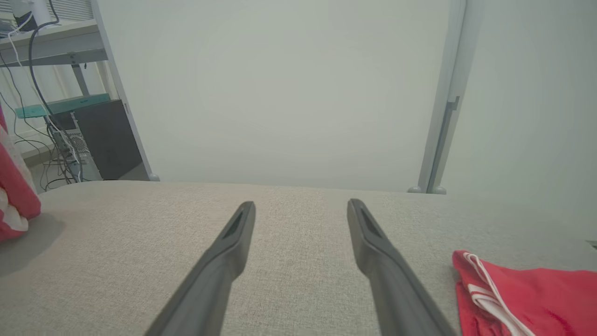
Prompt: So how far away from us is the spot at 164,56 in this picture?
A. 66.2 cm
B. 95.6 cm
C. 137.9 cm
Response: A

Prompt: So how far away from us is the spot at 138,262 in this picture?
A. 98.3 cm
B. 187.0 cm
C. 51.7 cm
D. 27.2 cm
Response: D

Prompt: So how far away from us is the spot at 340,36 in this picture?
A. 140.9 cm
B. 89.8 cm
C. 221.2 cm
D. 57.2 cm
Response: D

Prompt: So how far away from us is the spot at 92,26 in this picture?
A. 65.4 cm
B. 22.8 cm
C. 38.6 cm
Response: A

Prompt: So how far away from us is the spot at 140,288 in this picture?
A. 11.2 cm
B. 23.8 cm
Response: B

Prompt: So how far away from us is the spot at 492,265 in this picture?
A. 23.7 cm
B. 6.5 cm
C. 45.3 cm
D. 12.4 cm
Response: A

